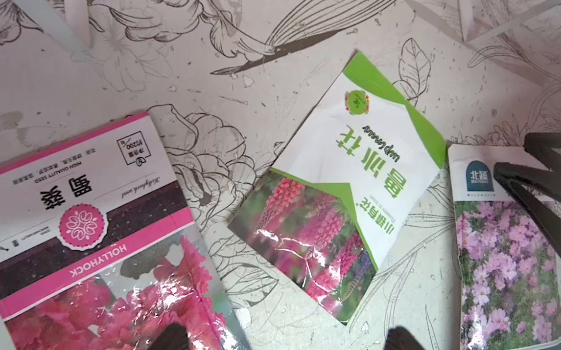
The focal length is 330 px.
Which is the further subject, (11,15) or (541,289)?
(541,289)

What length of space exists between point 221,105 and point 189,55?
36mm

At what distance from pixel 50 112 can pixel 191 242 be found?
106 mm

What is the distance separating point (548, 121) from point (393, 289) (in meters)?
0.201

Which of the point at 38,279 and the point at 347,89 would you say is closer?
the point at 38,279

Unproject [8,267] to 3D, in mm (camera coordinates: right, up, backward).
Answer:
(-143, -45, -180)

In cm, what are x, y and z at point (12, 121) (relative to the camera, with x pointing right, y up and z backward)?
(-14.9, 2.8, -18.7)

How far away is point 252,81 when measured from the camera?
220 mm

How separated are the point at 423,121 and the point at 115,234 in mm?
223

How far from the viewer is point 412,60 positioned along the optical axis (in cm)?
25.1

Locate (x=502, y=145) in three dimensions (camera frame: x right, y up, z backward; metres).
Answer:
(0.187, 0.024, -0.271)

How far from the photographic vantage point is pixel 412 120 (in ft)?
0.808

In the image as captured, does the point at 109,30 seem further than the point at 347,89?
No

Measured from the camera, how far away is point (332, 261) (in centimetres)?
22.5

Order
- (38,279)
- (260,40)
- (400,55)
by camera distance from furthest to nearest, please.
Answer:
(400,55) > (260,40) > (38,279)

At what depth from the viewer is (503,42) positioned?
0.272 meters

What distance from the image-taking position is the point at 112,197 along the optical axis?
0.194m

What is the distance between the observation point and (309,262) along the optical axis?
0.729ft

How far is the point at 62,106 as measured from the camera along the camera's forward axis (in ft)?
0.632

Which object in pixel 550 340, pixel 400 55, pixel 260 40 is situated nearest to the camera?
pixel 260 40

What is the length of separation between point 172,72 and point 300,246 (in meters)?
0.134

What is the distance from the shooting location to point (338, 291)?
0.227 m

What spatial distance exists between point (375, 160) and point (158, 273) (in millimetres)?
159
